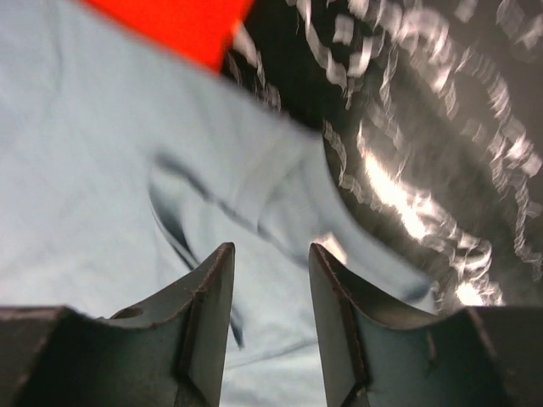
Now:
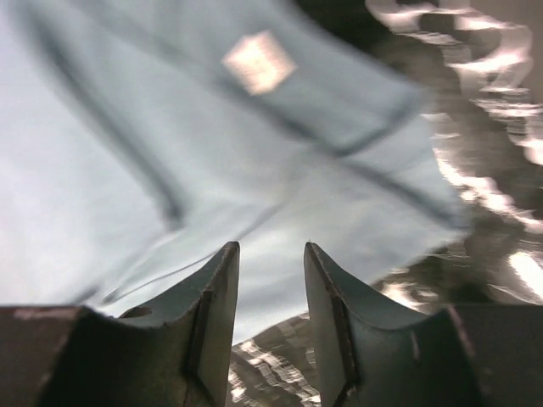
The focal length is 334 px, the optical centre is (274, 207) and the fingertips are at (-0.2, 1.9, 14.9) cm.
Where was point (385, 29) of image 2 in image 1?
[412, 241]
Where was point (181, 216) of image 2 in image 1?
[240, 338]
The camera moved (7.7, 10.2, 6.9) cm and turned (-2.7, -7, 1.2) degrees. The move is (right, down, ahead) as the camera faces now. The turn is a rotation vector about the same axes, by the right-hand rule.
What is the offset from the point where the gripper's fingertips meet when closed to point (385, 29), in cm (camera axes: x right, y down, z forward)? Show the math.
In image 1: (412, 241)
Lens distortion: small
Without the rotation = (412, 241) rotated by (2.7, 7, -1.2) degrees = (463, 223)
Disparity in y = 223 - 29 = 194 px
Pixels from centre = 223 - 207 = 16 px
Depth = (focal length * move down - pixels from centre * move ahead) / disparity = (334 * 10.2 - 16 * 6.9) / 194 = (3406.8 - 110.4) / 194 = 3296.4 / 194 = 17.0 cm
Right of the camera = (x - centre x) * depth / focal length = (385 - 274) * 17.0 / 334 = 5.6 cm
Down from the camera = (y - centre y) * depth / focal length = (29 - 207) * 17.0 / 334 = -9.1 cm
From the fingertips = (right, down, depth) - fingertips = (5.6, -9.1, 17.0) - (-0.2, 1.9, 14.9) = (5.8, -11.0, 2.1) cm
Is that point where the fingertips would close? no
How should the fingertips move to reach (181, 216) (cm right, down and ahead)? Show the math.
In image 1: (240, 338)
Lens distortion: small
Without the rotation = (240, 338) rotated by (2.7, 7, -1.2) degrees = (284, 320)
Disparity in y = 320 - 216 = 104 px
Pixels from centre = 320 - 207 = 113 px
Depth = (focal length * move down - pixels from centre * move ahead) / disparity = (334 * 10.2 - 113 * 6.9) / 104 = (3406.8 - 779.7) / 104 = 2627.1 / 104 = 25.3 cm
Right of the camera = (x - centre x) * depth / focal length = (181 - 274) * 25.3 / 334 = -7.0 cm
Down from the camera = (y - centre y) * depth / focal length = (216 - 207) * 25.3 / 334 = 0.7 cm
From the fingertips = (right, down, depth) - fingertips = (-7.0, 0.7, 25.3) - (-0.2, 1.9, 14.9) = (-6.8, -1.2, 10.4) cm
Is that point where the fingertips would close? no
